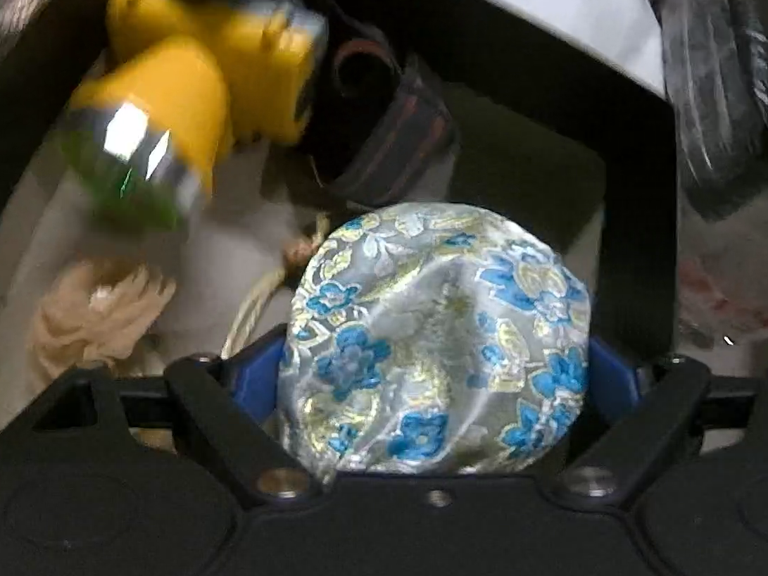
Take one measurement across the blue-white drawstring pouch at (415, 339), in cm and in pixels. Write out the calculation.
True size ≈ 7.4 cm
Edges: (285, 346), (588, 331)
Size in pixels = √((588 − 285)² + (346 − 331)²) = 303 px
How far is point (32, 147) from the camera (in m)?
0.120
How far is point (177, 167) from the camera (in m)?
0.120
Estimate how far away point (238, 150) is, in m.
0.175
